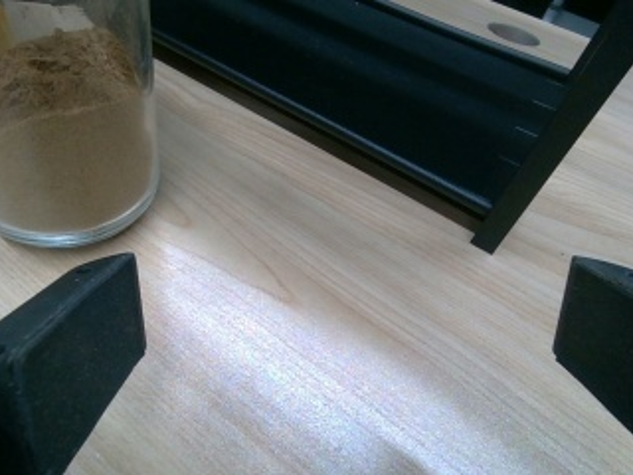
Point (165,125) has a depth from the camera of 0.20 metres.
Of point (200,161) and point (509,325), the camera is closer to point (509,325).
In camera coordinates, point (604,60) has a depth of 0.13 metres.
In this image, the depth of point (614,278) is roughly 0.08 metres.
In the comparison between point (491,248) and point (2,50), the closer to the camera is point (2,50).
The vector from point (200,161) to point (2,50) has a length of 0.09 metres.
